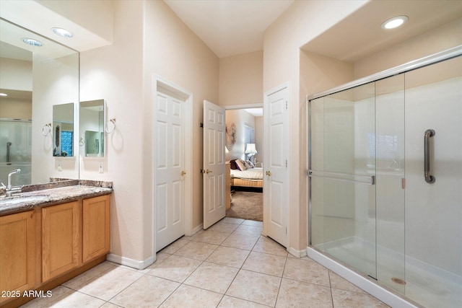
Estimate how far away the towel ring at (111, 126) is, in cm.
235.5
